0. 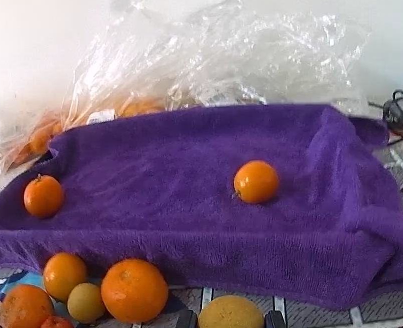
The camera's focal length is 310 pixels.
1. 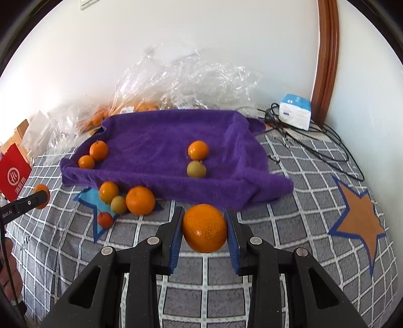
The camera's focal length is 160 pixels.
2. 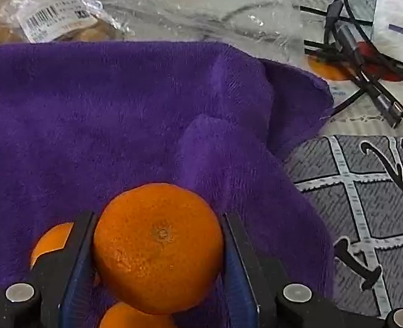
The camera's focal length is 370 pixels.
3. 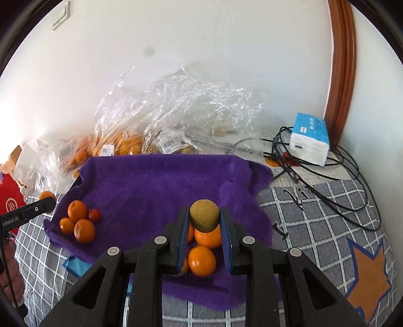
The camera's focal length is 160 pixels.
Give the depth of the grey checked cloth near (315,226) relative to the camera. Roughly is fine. Roughly 0.18 m
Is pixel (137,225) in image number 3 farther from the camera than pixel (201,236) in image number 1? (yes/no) Yes
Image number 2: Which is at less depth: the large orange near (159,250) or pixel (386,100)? The large orange near (159,250)
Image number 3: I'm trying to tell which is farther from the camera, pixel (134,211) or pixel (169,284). Pixel (134,211)
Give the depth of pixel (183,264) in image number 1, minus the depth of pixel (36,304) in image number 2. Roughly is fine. 0.07 m
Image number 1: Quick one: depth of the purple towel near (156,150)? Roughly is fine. Roughly 0.28 m
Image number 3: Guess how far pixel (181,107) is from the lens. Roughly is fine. Roughly 0.31 m
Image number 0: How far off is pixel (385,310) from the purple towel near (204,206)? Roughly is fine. Roughly 0.15 m
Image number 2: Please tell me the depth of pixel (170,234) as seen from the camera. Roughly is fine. Roughly 0.10 m
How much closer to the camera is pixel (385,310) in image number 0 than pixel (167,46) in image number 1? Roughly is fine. 0.21 m
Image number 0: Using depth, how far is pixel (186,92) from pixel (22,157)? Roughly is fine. Roughly 0.28 m
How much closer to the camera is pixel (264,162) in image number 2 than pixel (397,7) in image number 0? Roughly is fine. 0.22 m
